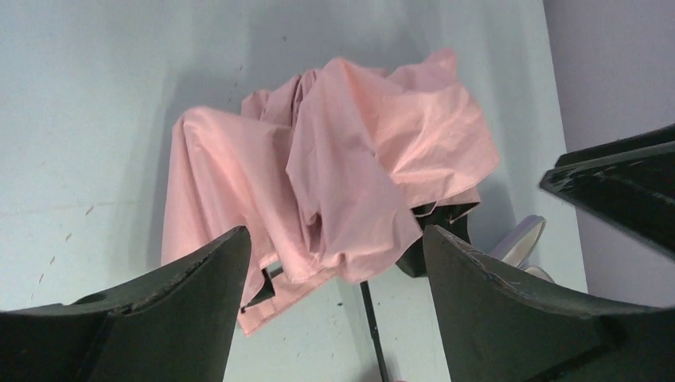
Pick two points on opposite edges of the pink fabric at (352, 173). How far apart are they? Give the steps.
True size ≈ 25.4 cm
Endpoints: (162, 242), (486, 126)
Apparent size = √((486 − 162)² + (242 − 126)²) = 344 px
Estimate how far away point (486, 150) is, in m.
0.272
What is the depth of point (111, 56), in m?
0.237
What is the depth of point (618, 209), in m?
0.187
